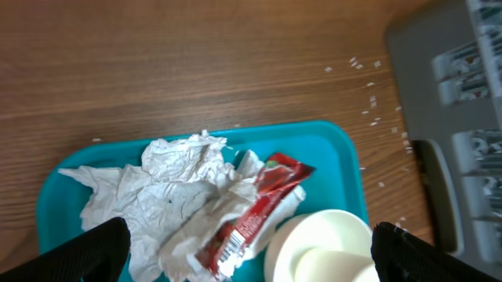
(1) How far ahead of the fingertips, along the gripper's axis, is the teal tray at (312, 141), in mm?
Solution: Along the gripper's pointing direction, the teal tray at (312, 141) lies ahead of the fingertips by 191 mm.
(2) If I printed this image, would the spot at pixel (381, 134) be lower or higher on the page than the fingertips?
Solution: The spot at pixel (381, 134) is higher in the image.
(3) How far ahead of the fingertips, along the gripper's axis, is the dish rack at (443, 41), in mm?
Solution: Along the gripper's pointing direction, the dish rack at (443, 41) lies ahead of the fingertips by 240 mm.
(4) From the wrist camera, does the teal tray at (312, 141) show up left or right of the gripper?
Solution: With respect to the fingers, the teal tray at (312, 141) is located on the right.
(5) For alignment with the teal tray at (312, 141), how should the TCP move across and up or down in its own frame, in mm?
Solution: Aligning the claw with the teal tray at (312, 141) in gripper coordinates takes 69 mm right and 55 mm down.
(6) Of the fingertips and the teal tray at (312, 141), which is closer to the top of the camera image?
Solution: The teal tray at (312, 141) is nearer the top of the camera image than the fingertips.
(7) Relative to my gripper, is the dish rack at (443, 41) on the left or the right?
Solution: Measured against the claw, the dish rack at (443, 41) lies right.
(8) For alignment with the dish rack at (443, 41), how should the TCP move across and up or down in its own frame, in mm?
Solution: The sideways and vertical offset from the gripper's axis to the dish rack at (443, 41) is 220 mm right and 48 mm up.
